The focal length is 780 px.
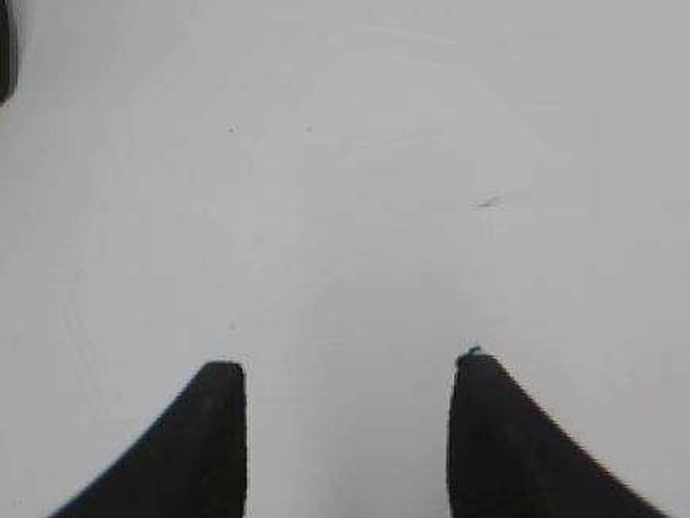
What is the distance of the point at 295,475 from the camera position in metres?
0.313

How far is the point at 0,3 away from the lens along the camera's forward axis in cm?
42.9

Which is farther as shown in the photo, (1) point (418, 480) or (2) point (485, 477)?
(1) point (418, 480)

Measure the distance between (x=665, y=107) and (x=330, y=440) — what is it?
25.6 centimetres

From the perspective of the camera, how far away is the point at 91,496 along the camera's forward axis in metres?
0.081

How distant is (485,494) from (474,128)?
0.332 m

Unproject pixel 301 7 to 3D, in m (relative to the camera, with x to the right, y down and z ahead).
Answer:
(-0.025, -0.149, 0.464)

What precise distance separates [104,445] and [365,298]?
0.127 m

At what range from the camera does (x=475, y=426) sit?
0.102m

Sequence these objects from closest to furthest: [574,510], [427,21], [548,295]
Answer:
[574,510] < [548,295] < [427,21]

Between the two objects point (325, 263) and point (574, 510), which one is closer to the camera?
point (574, 510)

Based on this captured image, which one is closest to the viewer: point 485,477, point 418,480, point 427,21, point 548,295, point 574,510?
point 574,510

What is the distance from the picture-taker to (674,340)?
343mm

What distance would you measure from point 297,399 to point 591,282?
146 millimetres

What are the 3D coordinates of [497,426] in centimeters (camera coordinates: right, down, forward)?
(1.9, 2.0, 9.5)

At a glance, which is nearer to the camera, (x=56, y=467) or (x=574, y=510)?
(x=574, y=510)

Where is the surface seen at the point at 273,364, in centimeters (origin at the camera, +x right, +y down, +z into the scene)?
(-3.1, 4.6, 33.9)

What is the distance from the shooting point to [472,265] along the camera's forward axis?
365mm

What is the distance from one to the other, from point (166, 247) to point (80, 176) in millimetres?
65

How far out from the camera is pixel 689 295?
35.5cm

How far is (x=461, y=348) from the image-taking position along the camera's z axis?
1.123 feet

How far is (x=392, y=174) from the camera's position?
0.395 meters
